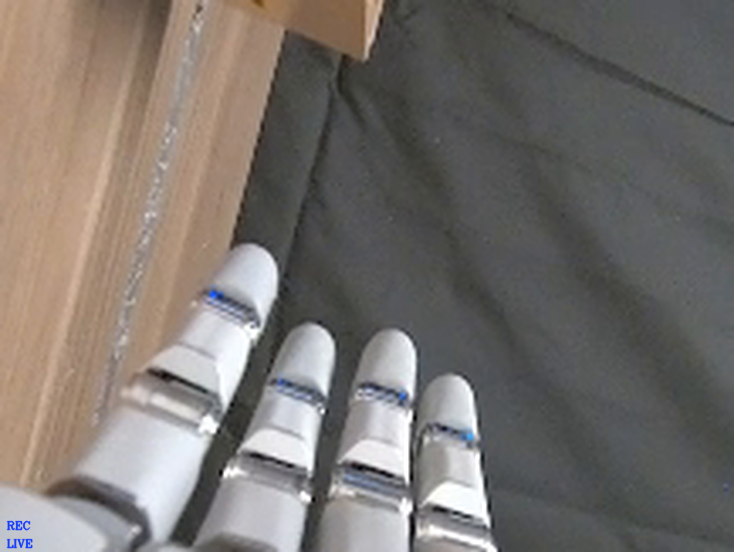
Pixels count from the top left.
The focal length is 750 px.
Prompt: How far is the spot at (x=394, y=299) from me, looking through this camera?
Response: around 689 mm

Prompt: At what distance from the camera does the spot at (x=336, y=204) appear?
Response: around 693 mm

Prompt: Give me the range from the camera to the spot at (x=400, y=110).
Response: around 706 mm

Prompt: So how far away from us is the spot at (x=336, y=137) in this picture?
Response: around 698 mm

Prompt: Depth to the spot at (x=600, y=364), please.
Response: around 700 mm

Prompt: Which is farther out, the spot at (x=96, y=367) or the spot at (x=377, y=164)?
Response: the spot at (x=377, y=164)

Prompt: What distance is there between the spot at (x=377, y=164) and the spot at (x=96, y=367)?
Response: around 377 mm

